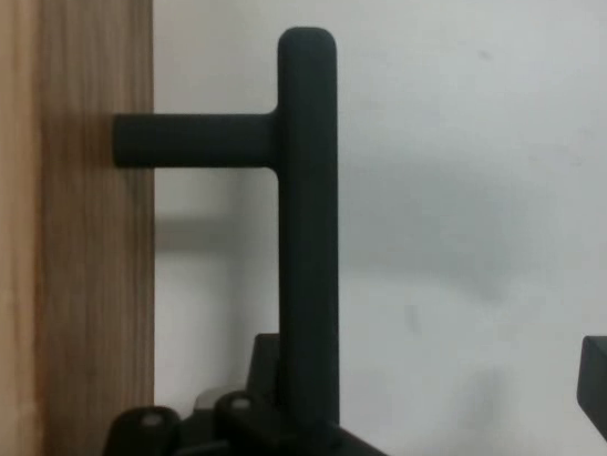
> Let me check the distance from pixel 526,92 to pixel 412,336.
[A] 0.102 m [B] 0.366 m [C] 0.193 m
[A]
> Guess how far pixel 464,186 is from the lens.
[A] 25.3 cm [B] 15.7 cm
[A]
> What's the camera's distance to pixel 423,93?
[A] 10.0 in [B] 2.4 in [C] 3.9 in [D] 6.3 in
[A]
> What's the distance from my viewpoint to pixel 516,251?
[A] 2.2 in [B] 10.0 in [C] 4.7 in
[B]
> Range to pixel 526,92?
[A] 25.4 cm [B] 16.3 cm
[A]
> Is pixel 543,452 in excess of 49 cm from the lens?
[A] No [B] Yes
[A]
